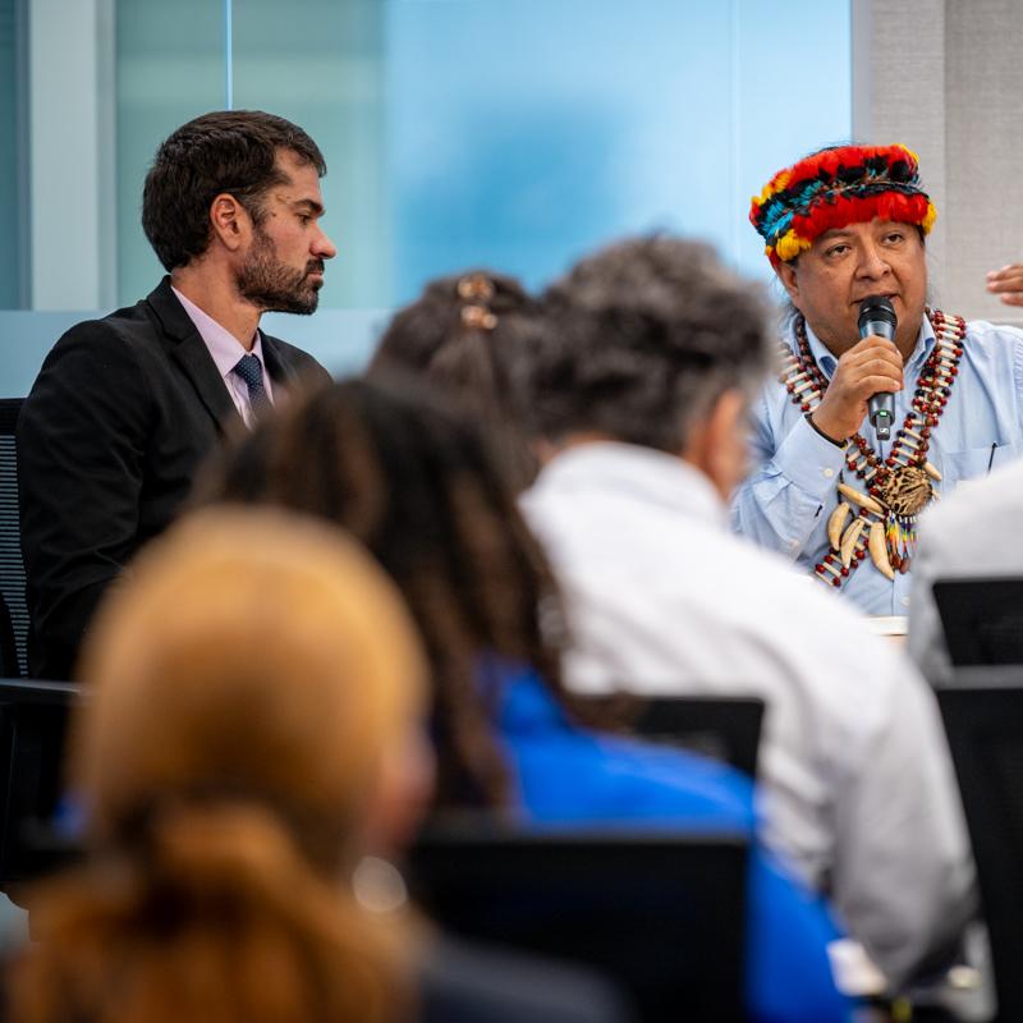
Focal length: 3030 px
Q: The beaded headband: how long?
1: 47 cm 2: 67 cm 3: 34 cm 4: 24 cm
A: 4
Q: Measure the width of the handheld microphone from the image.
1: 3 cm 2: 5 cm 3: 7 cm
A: 2
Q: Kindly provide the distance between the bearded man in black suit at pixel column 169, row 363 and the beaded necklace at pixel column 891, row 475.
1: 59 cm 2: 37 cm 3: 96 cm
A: 3
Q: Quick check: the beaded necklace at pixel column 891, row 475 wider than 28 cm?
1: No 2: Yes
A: 1
